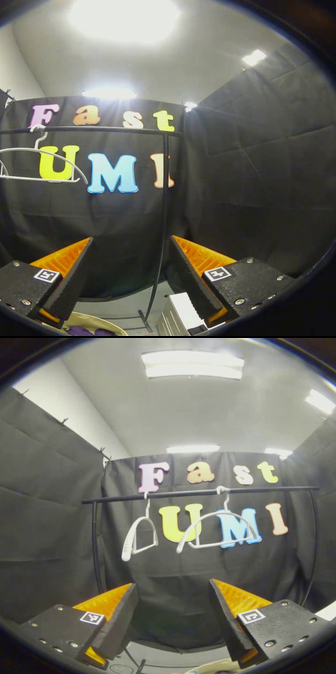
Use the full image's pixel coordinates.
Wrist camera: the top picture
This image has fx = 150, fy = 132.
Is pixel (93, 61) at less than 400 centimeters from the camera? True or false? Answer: True.
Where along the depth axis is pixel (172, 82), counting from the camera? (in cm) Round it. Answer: 229 centimeters.
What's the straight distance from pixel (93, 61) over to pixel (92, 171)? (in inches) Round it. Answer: 82 inches.
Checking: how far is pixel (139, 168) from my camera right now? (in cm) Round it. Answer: 105 centimeters.
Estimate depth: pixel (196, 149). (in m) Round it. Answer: 1.12 meters.
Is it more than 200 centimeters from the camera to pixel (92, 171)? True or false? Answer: False.
